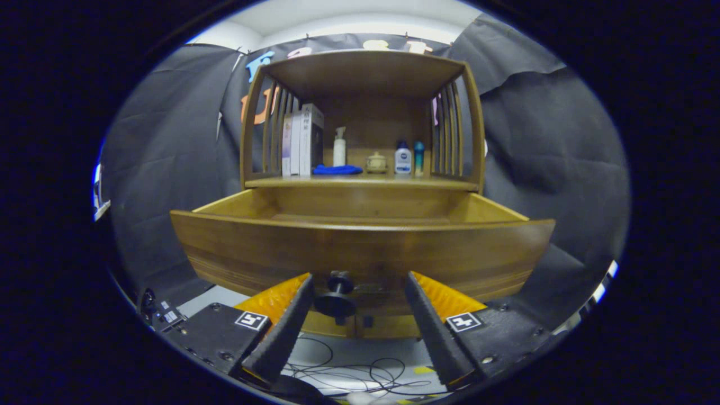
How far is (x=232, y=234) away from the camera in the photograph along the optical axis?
0.15 meters

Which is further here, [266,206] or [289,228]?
[266,206]

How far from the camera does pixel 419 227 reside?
14.8cm

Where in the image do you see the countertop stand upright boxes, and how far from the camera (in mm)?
(304, 140), 507 mm

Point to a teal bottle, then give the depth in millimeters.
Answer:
(419,156), 635 millimeters

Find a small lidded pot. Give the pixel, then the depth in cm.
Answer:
[376, 163], 59.8 cm

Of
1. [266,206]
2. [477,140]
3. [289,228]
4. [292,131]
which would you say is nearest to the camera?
[289,228]

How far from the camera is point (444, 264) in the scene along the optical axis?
6.16 inches

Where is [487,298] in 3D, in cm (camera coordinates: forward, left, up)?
(17.2, -16.9, -14.9)

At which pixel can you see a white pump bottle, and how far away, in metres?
[340,147], 0.621 metres

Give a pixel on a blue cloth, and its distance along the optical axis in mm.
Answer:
(336, 169), 549 mm

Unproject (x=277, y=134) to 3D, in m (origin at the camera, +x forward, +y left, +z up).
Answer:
(0.487, 0.282, 0.262)

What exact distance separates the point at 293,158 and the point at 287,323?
0.55 meters

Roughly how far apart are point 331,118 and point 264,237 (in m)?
0.64

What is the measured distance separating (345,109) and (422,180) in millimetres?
477

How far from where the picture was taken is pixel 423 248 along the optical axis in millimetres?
151

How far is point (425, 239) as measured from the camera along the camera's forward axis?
149 mm

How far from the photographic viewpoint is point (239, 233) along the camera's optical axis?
15.4 cm

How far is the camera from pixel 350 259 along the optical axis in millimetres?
156

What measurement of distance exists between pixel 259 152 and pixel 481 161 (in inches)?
42.59

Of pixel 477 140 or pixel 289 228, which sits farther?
pixel 477 140

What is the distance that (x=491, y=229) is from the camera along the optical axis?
0.14 metres
